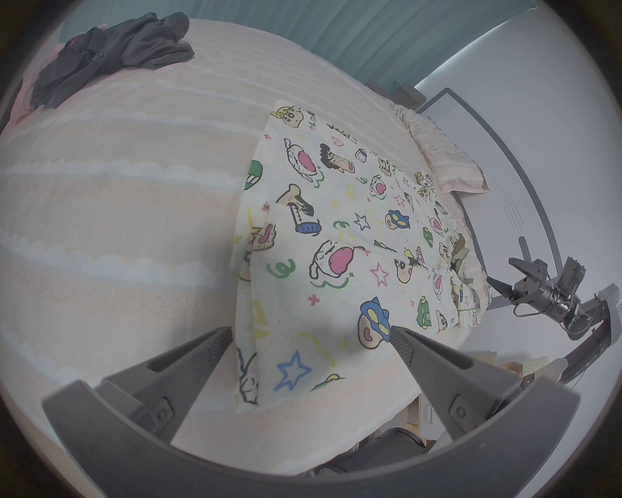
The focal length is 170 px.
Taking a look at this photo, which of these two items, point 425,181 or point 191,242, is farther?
point 425,181

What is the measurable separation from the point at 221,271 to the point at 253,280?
22 millimetres

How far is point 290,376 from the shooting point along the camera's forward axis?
0.087 metres

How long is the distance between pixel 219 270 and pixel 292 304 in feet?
0.177

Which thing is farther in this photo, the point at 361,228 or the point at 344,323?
the point at 361,228

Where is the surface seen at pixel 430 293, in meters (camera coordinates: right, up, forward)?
(0.181, -0.067, 0.215)

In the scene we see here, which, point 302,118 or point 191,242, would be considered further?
point 302,118

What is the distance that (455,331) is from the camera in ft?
0.828

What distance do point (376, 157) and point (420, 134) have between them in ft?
2.320

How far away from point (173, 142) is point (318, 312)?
19.1cm

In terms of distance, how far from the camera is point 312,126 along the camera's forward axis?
21.1 cm

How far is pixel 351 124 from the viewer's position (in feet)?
1.007

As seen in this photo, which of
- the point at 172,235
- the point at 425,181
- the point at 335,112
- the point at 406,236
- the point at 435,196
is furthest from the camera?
the point at 435,196

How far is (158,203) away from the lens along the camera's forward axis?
9.2cm

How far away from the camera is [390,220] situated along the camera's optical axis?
0.230 metres

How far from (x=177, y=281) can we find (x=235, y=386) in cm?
7.5

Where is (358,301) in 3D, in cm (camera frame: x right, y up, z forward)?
(4.1, -4.5, 13.7)

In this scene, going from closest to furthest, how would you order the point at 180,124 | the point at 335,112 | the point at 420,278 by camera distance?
the point at 180,124 → the point at 420,278 → the point at 335,112

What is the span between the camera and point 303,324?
10.7 centimetres

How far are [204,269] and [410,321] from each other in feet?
0.694

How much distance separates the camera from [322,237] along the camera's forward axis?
14.5 cm

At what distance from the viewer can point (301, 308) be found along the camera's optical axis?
4.37 inches

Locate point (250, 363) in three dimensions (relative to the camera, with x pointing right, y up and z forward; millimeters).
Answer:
(-33, -64, 79)
